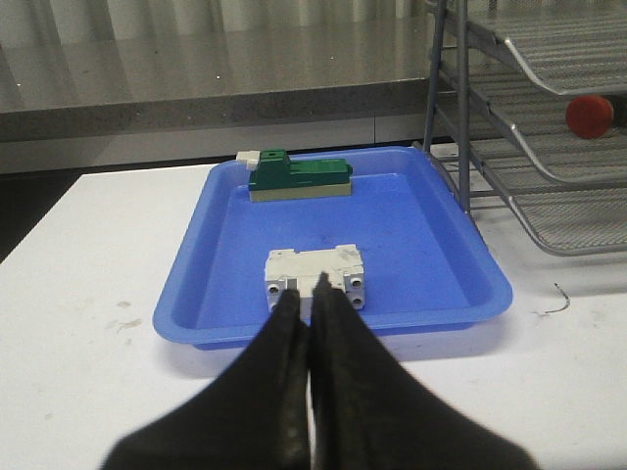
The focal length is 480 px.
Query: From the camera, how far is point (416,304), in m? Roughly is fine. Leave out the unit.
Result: 0.38
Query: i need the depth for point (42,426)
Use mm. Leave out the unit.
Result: 309
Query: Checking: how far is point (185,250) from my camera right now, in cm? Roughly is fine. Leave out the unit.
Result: 43
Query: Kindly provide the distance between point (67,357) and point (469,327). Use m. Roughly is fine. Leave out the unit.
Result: 0.30
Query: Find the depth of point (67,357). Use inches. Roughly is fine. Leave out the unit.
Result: 14
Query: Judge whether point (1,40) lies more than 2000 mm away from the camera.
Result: Nope.
